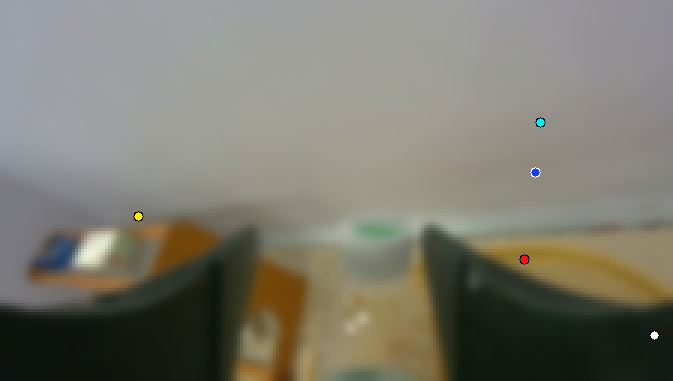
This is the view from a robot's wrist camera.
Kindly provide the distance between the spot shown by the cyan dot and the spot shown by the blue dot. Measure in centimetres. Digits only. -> 9.5
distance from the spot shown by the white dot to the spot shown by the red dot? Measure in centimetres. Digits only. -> 21.1
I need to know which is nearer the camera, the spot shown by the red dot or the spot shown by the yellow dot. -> spot shown by the red dot
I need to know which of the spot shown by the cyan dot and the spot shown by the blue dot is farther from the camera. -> spot shown by the blue dot
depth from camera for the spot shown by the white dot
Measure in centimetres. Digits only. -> 4.2
